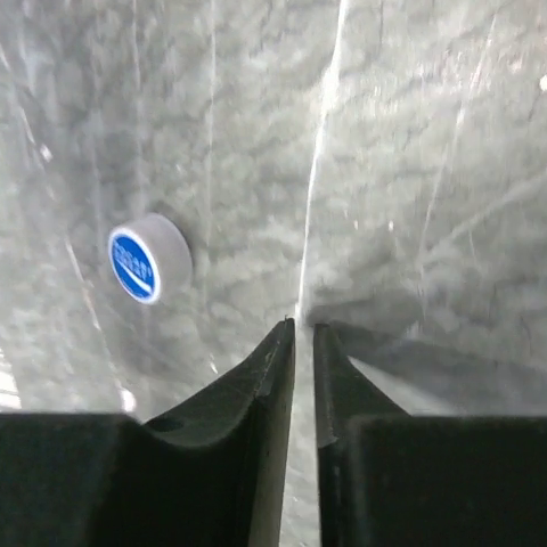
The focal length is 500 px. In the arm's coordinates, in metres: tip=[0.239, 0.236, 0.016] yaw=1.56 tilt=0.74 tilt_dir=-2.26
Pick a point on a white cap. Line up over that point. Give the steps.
White cap: pixel (150, 256)
Spot straight below the gripper: (316, 324)
Error right in the picture ≈ -0.058 m
Error up in the picture ≈ 0.014 m
Picture right, in the arm's axes = (cos(yaw), sin(yaw)) = (cos(1.56), sin(1.56)) = (0.011, 1.000)
Picture up, in the arm's axes = (-sin(yaw), cos(yaw)) = (-1.000, 0.011)
Move = error right × picture right + error up × picture up = -0.058 × (0.011, 1.000) + 0.014 × (-1.000, 0.011) = (-0.015, -0.058) m
Goal = tip + move = (0.239, 0.236) + (-0.015, -0.058) = (0.224, 0.178) m
Length of the move = √((-0.015)² + (-0.058)²) = 0.060 m
Lined up before moving (within 0.02 m)? 0.060 ≥ 0.02, so no
